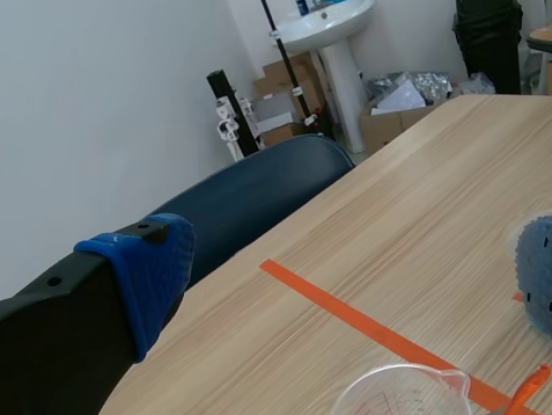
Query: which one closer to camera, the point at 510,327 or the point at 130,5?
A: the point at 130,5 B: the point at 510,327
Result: B
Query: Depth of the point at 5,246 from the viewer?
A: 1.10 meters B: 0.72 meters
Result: A
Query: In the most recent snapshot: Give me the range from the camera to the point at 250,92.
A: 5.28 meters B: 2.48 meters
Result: B
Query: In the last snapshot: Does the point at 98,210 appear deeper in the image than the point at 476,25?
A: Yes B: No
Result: B
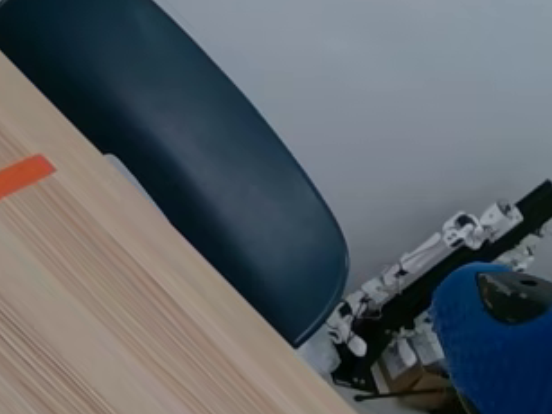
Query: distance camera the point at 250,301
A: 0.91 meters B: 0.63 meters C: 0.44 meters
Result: B
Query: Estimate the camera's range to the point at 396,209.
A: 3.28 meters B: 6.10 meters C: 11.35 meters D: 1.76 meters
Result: D
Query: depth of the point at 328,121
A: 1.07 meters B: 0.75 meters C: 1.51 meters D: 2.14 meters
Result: C
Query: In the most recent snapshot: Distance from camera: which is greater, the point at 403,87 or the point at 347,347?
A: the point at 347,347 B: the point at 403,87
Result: A
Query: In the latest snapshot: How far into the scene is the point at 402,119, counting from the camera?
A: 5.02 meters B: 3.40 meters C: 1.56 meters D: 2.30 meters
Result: C
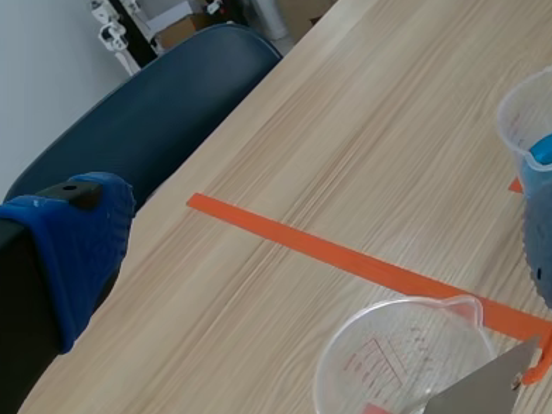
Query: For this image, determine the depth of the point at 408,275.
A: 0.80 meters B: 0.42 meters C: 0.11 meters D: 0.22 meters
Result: B
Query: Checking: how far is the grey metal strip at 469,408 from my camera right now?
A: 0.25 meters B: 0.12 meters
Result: A
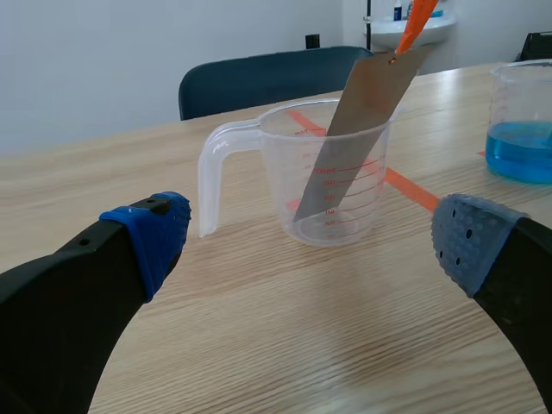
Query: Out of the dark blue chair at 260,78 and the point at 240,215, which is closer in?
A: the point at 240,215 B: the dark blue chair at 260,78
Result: A
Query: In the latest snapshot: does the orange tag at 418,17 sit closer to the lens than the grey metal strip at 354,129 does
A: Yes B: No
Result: A
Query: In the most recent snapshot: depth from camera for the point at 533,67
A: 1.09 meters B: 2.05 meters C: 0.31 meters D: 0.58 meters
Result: C
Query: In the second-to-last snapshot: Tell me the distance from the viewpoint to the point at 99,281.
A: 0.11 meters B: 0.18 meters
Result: A
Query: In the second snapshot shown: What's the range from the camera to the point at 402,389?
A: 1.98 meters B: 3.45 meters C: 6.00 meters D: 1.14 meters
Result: A
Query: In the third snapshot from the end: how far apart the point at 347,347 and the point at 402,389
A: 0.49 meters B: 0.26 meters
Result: B
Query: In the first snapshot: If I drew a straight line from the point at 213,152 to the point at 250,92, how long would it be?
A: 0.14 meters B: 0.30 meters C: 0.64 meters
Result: C
